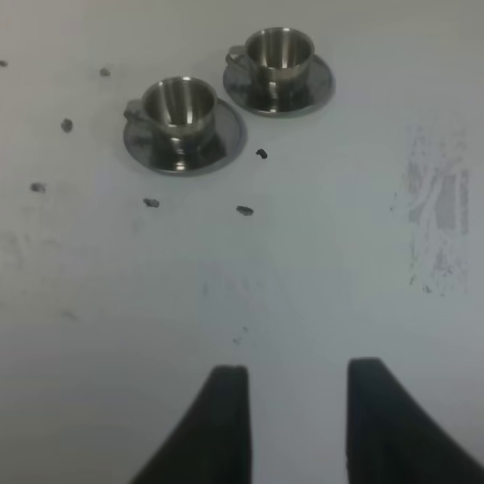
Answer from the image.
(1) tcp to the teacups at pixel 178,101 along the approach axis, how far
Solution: 42.0 centimetres.
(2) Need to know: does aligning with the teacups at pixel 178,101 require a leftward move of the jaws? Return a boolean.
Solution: True
